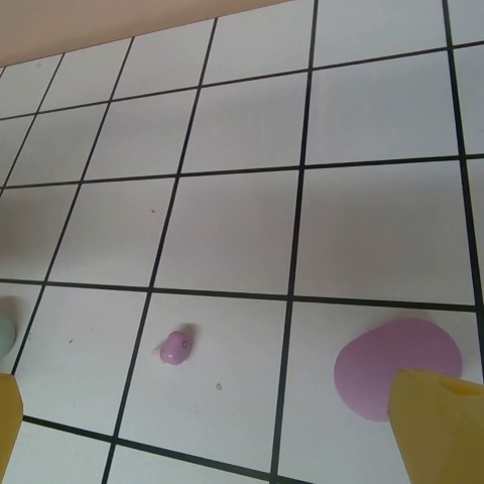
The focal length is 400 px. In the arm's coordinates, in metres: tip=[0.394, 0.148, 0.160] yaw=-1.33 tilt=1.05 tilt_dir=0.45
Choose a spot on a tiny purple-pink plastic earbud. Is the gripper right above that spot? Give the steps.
Tiny purple-pink plastic earbud: pixel (176, 347)
Spot straight below the gripper: (299, 446)
Offset right in the picture: about -0.065 m
Offset up in the picture: about 0.057 m
Picture right, in the arm's axes = (cos(yaw), sin(yaw)) = (cos(-1.33), sin(-1.33)) = (0.238, -0.971)
Picture up, in the arm's axes = (-sin(yaw), cos(yaw)) = (0.971, 0.238)
Move = offset right * picture right + offset up * picture up = -0.065 * (0.238, -0.971) + 0.057 * (0.971, 0.238) = (0.040, 0.077) m
New position = tip + move = (0.394, 0.148) + (0.040, 0.077) = (0.434, 0.225) m
Length of the move = sqrt(0.040^2 + 0.077^2) = 0.087 m
Lined up (within 0.02 m)? 0.087 >= 0.02, so no
